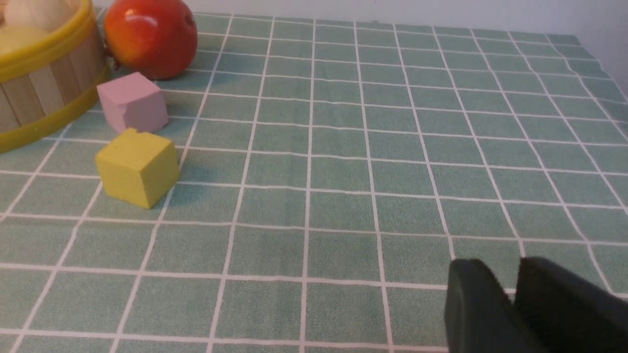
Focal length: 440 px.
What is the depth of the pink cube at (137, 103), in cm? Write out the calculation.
True size ≈ 4.9 cm
Edges: (104, 114), (163, 96)
Size in pixels = √((163 − 104)² + (114 − 96)²) = 62 px
Depth = focal length × true size / size in pixels = 440 × 4.9 / 62 = 34.8 cm
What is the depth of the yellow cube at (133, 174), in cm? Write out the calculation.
True size ≈ 4.9 cm
Edges: (124, 201), (149, 133)
Size in pixels = √((149 − 124)² + (201 − 133)²) = 72 px
Depth = focal length × true size / size in pixels = 440 × 4.9 / 72 = 29.9 cm
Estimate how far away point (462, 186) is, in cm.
33.9
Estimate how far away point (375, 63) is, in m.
0.47
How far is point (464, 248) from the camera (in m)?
0.29
